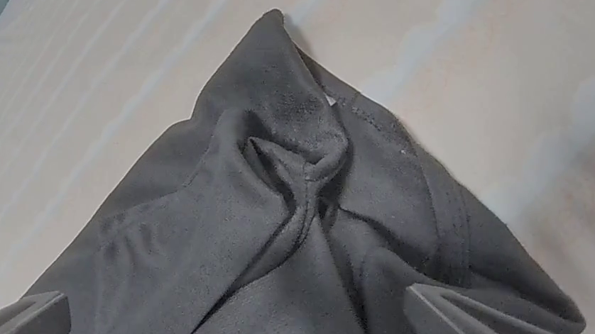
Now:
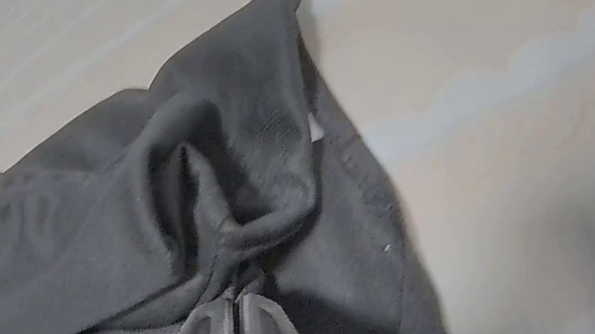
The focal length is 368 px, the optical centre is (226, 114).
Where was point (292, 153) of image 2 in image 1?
[321, 118]
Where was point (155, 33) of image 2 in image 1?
[174, 78]
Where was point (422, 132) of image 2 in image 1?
[397, 75]
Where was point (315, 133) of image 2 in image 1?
[330, 101]
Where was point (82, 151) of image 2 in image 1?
[154, 183]
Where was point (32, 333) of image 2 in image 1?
[181, 321]
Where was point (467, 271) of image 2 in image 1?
[454, 143]
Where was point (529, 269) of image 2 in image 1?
[490, 127]
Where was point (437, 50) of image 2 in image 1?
[387, 22]
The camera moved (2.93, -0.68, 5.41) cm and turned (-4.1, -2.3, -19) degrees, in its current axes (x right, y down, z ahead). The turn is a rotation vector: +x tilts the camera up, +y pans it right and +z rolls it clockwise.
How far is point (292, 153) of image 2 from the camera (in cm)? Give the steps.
Same point in image 1: (321, 118)
Lens distortion: small
Corrected for the turn = (321, 118) rotated by (4.1, 2.3, 19) degrees = (334, 126)
Shift in x = 334 − 292 = 42 px
Pixels from centre = 334 − 226 = 108 px
Depth = (focal length × move right − pixels from centre × move ahead) ÷ shift = (368 × 2.93 − 108 × 5.41) ÷ 42 = (1078.24 − 584.28) ÷ 42 = 493.96 ÷ 42 = 11.8 cm
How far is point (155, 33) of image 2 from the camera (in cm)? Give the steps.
Same point in image 1: (174, 78)
Lens distortion: small
Corrected for the turn = (174, 78) rotated by (4.1, 2.3, 19) degrees = (207, 39)
Shift in x = 207 − 155 = 52 px
Pixels from centre = 207 − 226 = -19 px
Depth = (focal length × move right − pixels from centre × move ahead) ÷ shift = (368 × 2.93 − (-19) × 5.41) ÷ 52 = (1078.24 − (-102.79)) ÷ 52 = 1181.03 ÷ 52 = 22.7 cm
